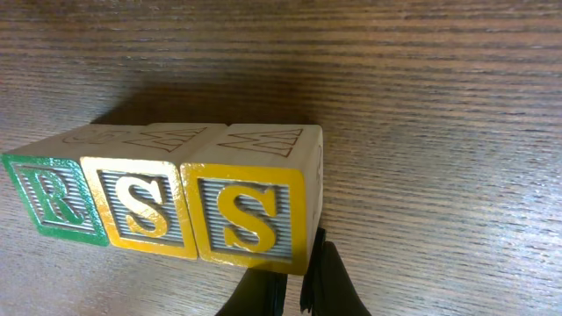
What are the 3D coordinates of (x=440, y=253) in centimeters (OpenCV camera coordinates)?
(5.3, 3.1, 9.3)

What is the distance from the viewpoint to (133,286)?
0.147 meters

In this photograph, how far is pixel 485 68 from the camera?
0.069 meters

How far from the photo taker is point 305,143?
0.073 m

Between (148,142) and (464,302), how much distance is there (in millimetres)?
116

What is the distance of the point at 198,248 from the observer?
0.076 m

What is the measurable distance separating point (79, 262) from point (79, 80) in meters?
0.103

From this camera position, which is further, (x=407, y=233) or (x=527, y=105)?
(x=407, y=233)

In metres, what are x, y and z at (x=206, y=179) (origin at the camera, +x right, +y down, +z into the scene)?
(-0.017, 0.005, 0.066)

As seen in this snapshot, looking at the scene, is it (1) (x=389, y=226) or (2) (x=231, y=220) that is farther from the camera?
(1) (x=389, y=226)

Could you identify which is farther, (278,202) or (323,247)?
(323,247)

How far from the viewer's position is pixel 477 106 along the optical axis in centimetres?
7.3

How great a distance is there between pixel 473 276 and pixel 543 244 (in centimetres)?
2.1

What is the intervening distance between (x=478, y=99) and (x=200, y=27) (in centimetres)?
7.8

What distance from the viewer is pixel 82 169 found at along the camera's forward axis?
2.97 inches

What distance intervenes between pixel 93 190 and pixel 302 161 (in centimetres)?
5.8

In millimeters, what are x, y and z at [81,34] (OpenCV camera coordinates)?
(-66, -41, 94)

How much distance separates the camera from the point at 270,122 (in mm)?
89

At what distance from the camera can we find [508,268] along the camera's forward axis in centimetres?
8.8

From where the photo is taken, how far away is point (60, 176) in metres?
0.079

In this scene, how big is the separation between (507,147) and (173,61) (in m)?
0.099
